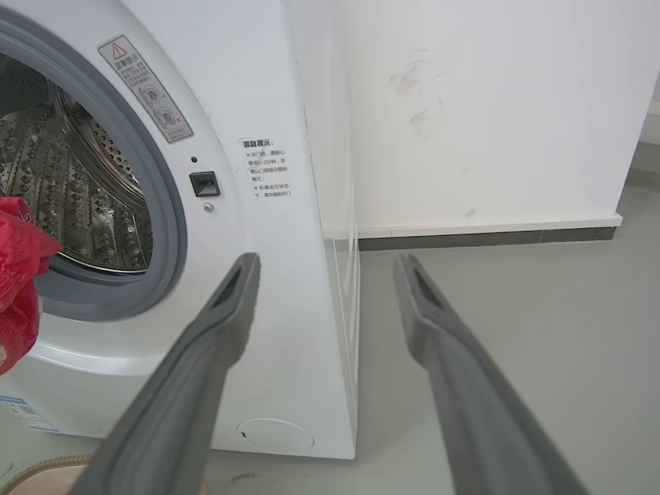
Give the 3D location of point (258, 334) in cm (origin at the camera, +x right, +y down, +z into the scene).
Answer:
(-7.9, 9.4, 36.3)

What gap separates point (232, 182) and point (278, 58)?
109 mm

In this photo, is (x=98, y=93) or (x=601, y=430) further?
(x=601, y=430)

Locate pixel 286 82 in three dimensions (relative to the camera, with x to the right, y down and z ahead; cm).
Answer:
(-2.9, -11.0, 22.0)

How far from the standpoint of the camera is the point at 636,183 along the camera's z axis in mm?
1127

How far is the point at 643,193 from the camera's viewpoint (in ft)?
3.524

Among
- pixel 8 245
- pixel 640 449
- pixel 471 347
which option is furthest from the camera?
pixel 640 449

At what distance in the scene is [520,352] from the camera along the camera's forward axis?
66.1cm

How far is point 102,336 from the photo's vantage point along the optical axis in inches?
16.92

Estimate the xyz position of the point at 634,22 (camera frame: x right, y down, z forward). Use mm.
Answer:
(609, -449, 643)

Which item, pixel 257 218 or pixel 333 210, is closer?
pixel 257 218

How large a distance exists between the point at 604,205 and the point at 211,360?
1.074 m

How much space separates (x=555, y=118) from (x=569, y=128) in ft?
0.141

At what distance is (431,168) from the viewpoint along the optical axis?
2.819 feet

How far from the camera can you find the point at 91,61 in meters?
0.241

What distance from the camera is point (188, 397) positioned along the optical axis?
0.064 meters

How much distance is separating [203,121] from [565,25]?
786 mm

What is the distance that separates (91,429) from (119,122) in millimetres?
566

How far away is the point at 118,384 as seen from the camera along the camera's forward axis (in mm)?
454

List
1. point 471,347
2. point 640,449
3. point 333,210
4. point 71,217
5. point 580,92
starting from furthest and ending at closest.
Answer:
point 580,92 → point 71,217 → point 640,449 → point 333,210 → point 471,347

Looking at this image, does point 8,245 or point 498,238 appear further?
point 498,238

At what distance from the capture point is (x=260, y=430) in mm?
485

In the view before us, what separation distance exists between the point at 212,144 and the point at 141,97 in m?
0.063
